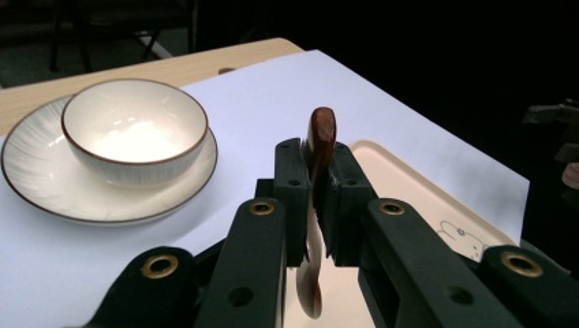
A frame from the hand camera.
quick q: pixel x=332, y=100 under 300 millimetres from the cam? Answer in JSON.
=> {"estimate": false}
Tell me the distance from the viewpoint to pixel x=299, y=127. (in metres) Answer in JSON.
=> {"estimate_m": 0.445}
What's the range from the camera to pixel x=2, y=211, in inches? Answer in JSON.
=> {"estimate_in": 9.4}
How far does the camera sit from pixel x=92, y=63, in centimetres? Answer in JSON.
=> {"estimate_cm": 140.3}
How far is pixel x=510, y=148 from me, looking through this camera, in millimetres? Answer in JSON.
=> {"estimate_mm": 1015}
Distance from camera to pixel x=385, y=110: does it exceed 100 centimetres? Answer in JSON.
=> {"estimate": false}
